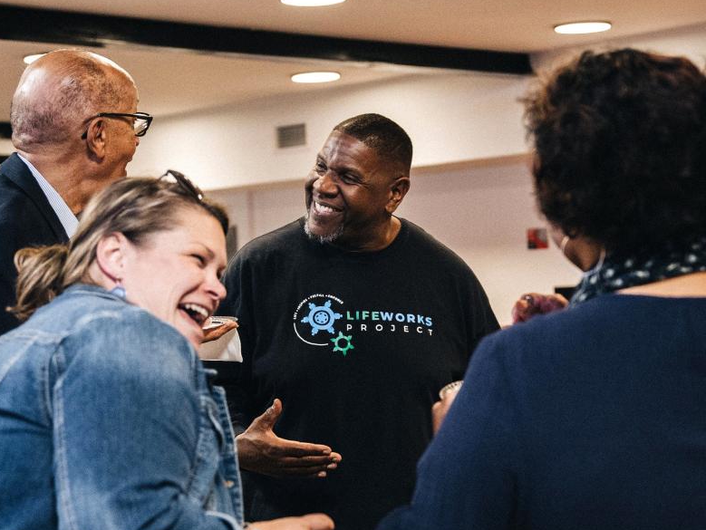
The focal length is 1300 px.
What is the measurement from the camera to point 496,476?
1273mm

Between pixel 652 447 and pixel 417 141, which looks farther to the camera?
pixel 417 141

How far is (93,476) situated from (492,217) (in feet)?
24.4

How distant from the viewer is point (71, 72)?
8.06 ft

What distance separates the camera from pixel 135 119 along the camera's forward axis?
8.31ft

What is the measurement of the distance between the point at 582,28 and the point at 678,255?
5668mm

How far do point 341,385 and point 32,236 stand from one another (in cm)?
87

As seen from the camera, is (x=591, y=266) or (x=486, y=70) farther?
(x=486, y=70)

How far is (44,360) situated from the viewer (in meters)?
1.47

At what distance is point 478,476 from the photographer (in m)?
1.28

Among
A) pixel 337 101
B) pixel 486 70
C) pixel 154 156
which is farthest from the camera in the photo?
pixel 154 156

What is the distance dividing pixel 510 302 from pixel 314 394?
5946 mm

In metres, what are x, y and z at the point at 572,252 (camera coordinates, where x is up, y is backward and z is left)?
(0.01, -1.44, -0.24)

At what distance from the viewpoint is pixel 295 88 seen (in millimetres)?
9112

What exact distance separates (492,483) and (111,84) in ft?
4.80

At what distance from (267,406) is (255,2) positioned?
342 cm

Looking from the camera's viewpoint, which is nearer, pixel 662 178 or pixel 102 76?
pixel 662 178

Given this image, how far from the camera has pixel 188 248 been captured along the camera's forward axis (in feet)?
5.37

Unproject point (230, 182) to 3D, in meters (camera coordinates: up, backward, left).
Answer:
(0.63, -10.07, 0.94)

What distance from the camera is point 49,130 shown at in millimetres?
2414

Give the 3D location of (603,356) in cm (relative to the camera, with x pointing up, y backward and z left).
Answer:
(-9, -128, -25)

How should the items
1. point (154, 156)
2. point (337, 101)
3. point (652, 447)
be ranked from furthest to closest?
point (154, 156)
point (337, 101)
point (652, 447)

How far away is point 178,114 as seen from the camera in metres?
10.5
